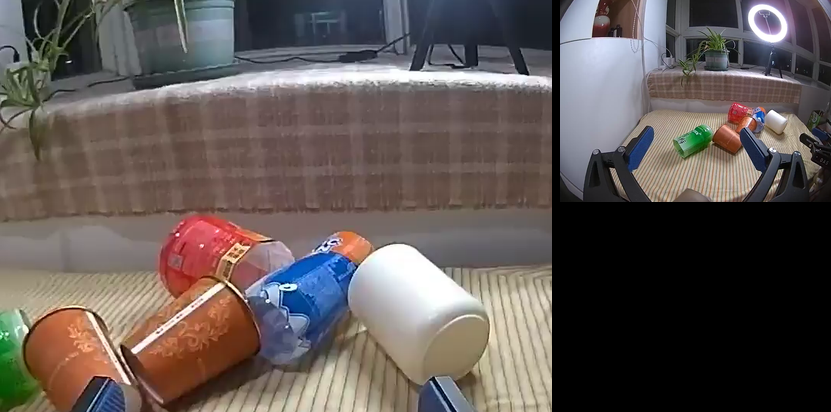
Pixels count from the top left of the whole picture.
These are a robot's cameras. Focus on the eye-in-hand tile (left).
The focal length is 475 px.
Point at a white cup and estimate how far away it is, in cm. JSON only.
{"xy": [417, 311], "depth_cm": 29.5}
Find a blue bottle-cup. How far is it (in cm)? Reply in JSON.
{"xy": [305, 304], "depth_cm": 33.5}
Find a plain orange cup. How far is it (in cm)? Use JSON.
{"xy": [66, 354], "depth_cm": 28.6}
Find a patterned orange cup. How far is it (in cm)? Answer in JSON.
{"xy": [197, 342], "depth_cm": 31.0}
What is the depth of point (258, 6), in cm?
111.0
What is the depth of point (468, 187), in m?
0.436
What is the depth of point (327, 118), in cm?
43.3
